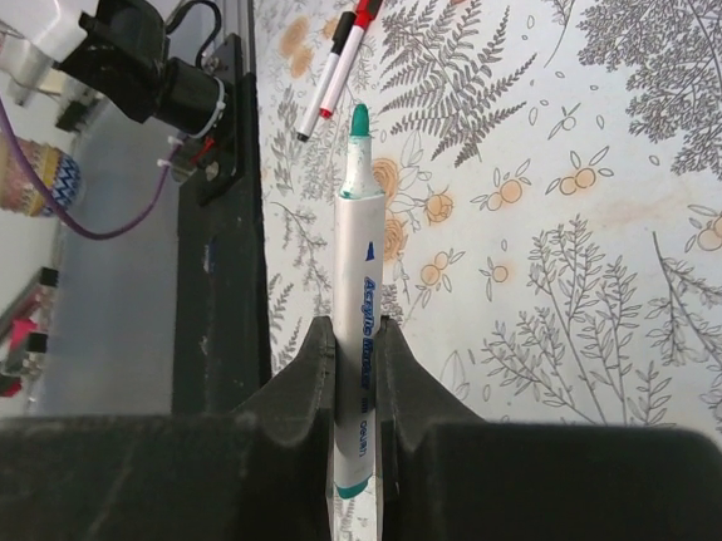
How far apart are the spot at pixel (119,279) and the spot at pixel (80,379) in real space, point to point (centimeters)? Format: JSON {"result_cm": 13.3}
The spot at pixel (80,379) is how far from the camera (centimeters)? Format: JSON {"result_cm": 59.8}
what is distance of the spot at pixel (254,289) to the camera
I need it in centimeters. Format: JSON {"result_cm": 39.1}
